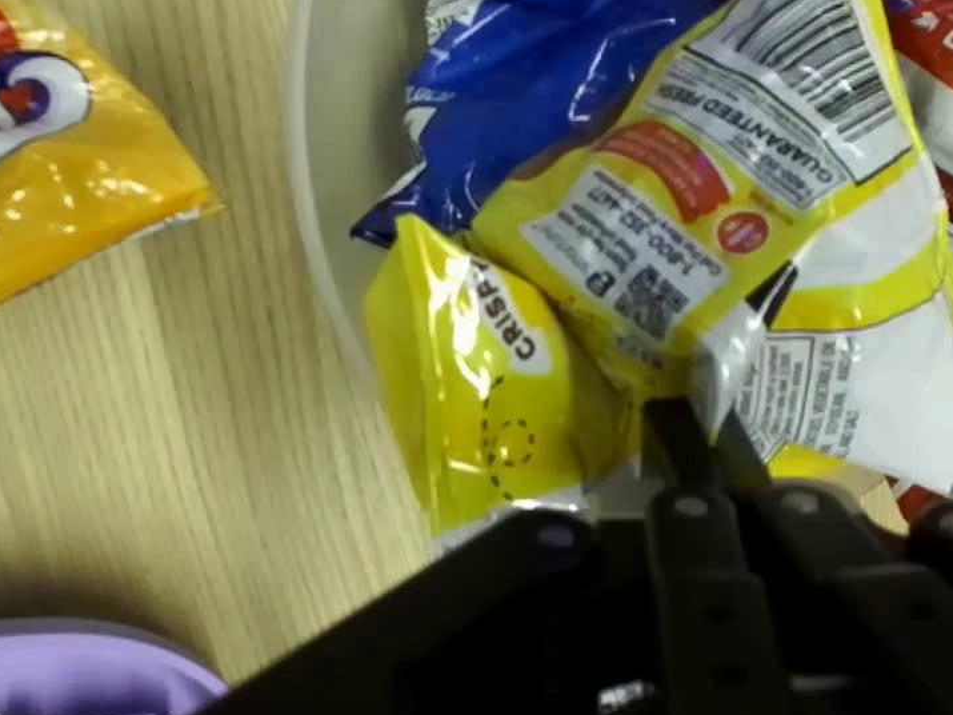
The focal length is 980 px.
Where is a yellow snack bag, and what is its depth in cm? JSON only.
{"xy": [501, 404], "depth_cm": 16.3}
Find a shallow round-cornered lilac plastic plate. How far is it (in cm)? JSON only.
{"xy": [40, 671], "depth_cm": 25.6}
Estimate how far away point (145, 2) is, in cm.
23.1
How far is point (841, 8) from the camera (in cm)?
15.8
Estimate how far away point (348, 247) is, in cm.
26.7
